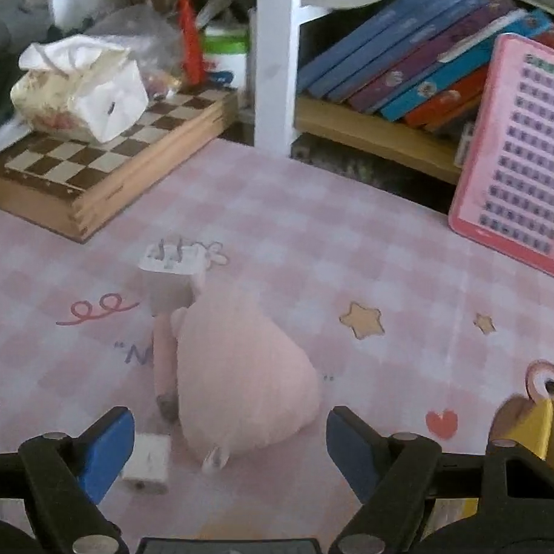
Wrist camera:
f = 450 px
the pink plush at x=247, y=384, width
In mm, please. ~70 mm
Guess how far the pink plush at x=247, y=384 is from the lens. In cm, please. ~23 cm
